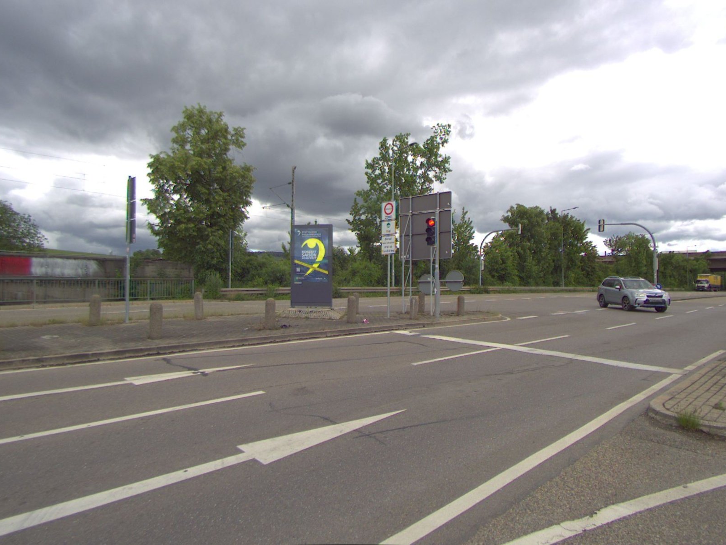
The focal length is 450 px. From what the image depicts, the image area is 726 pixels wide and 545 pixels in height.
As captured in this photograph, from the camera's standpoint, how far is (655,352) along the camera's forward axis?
9.09m

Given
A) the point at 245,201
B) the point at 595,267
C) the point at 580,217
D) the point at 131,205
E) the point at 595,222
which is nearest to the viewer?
the point at 131,205

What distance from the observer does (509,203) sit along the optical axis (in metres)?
54.1

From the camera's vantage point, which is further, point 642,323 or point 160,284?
point 160,284

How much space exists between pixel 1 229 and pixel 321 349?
47507 mm

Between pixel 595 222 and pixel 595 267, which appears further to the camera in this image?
pixel 595 267

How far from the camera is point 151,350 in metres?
8.06

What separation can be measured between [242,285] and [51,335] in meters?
15.9

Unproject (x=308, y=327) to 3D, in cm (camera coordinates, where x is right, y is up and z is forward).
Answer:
(-133, -128, 1077)

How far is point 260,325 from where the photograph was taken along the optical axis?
10.7 m

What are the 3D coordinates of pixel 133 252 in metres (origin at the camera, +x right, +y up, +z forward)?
(-13.82, 1.17, 26.54)

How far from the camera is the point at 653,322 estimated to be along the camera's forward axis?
51.2 ft

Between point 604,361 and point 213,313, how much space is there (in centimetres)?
1064

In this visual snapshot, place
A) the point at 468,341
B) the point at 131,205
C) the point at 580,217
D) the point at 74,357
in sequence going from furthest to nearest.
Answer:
the point at 580,217 > the point at 131,205 > the point at 468,341 > the point at 74,357

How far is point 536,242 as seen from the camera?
56.6 meters

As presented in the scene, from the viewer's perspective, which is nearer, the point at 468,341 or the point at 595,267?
the point at 468,341

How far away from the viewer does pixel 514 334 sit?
1157 cm

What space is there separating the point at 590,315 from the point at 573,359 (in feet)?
34.1

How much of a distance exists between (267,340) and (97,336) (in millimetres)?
3374

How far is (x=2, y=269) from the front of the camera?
2284 cm

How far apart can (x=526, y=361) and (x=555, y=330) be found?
5.27m

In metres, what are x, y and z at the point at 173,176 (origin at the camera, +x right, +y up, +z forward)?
(-10.39, 5.03, 24.19)

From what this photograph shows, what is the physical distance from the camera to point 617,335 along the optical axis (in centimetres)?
1189
